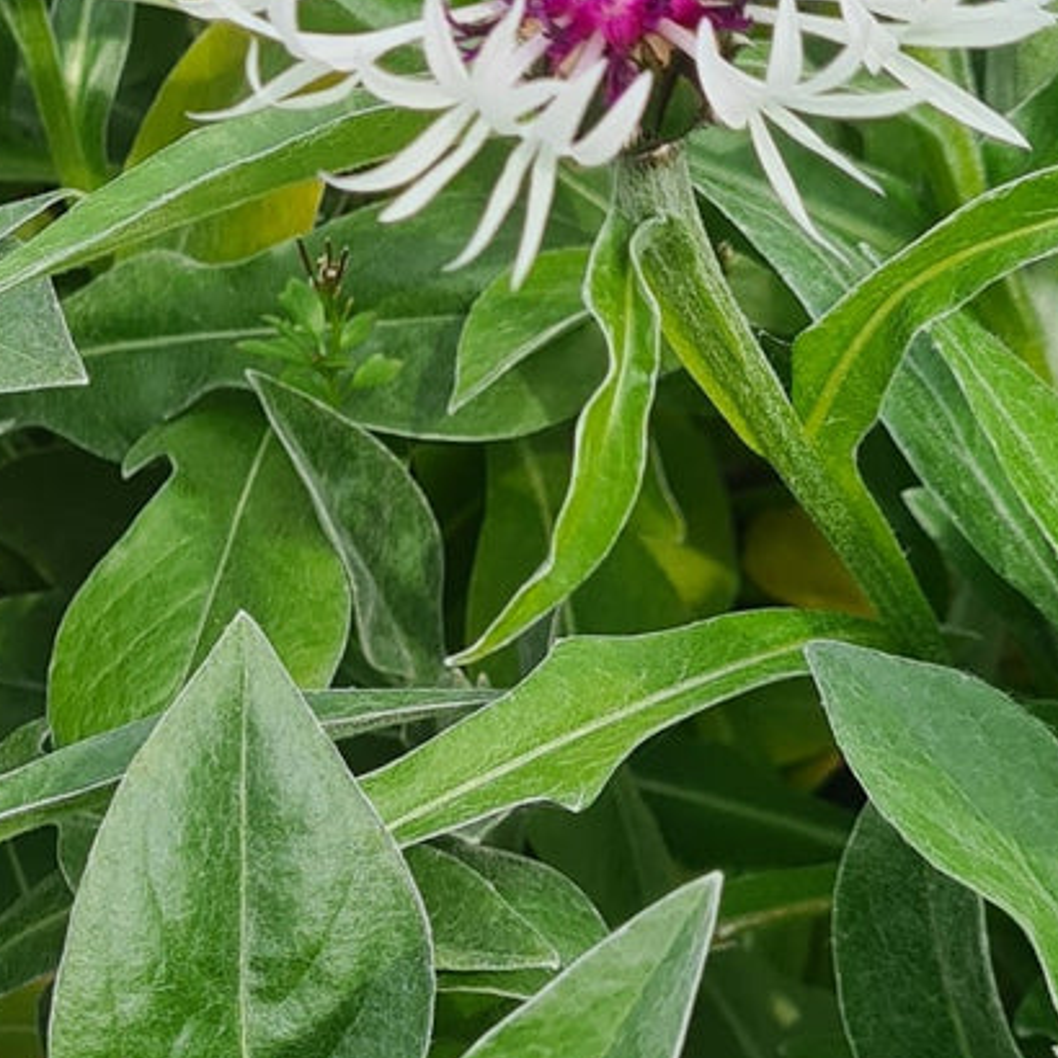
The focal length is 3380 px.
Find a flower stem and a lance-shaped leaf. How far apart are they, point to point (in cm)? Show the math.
Flower stem: at (24, 3), depth ≈ 31.4 cm
Lance-shaped leaf: at (589, 718), depth ≈ 23.8 cm
Difference across the image ≈ 7.1 cm
Depth difference = 31.4 - 23.8 = 7.6 cm
Distance = sqrt(difference across the image^2 + depth difference^2) = sqrt(7.1^2 + 7.6^2) = 10.4 cm
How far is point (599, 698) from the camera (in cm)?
24.0
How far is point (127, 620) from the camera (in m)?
0.275
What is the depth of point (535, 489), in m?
0.307
